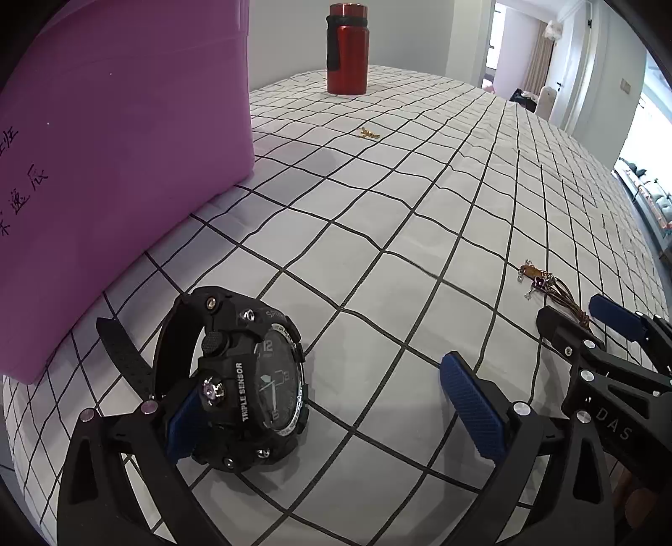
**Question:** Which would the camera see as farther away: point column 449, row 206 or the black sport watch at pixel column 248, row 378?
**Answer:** Point column 449, row 206, I'd say.

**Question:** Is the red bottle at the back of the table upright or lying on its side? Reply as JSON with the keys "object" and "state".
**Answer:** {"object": "red bottle", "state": "upright"}

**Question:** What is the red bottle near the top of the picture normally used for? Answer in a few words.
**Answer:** Holding drinks

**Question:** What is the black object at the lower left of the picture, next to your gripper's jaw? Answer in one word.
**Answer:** Watch

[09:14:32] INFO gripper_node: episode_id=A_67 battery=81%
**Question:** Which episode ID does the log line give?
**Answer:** The log line gives the episode ID as A_67.

